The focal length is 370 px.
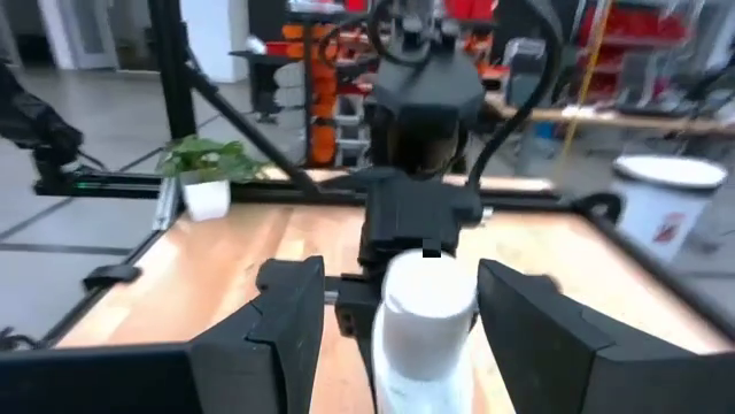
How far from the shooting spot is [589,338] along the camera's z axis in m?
0.062

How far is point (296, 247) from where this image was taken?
1.832 feet

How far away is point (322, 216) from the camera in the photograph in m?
0.655

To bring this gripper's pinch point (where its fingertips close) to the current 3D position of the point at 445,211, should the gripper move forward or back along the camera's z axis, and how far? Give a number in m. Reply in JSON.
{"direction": "forward", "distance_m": 0.084}

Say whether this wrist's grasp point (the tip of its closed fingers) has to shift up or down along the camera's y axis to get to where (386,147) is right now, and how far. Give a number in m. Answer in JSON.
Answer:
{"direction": "up", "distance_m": 0.060}

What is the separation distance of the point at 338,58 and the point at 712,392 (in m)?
2.669

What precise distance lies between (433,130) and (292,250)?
1.255 feet

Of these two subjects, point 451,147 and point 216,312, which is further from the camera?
point 216,312

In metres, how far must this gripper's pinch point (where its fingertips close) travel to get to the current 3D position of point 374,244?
0.088

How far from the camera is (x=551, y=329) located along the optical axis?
0.070 metres

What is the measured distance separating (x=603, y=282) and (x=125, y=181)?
830 millimetres

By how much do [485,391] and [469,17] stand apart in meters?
2.258

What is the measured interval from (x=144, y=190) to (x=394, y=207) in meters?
0.648

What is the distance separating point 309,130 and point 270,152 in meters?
2.253

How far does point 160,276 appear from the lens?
1.570 ft

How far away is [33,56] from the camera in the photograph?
190.59 inches

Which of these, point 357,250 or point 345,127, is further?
point 345,127

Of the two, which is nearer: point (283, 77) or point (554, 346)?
point (554, 346)

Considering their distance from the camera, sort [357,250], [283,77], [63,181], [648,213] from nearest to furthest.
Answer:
[357,250] < [63,181] < [648,213] < [283,77]

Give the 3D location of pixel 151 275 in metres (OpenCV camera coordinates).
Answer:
(-0.283, 0.083, 0.480)

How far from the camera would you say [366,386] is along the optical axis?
1.136 feet

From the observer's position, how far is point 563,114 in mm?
2147

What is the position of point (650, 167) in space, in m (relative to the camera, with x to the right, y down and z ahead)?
(1.435, -0.226, 1.874)

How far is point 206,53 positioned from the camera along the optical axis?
4.796 meters

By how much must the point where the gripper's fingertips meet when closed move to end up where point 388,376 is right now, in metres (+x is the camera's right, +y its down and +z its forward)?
(-0.004, 0.037, 0.016)

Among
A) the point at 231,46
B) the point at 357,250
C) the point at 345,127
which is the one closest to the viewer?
the point at 357,250

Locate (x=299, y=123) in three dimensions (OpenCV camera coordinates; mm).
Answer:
(-542, -685, 2895)
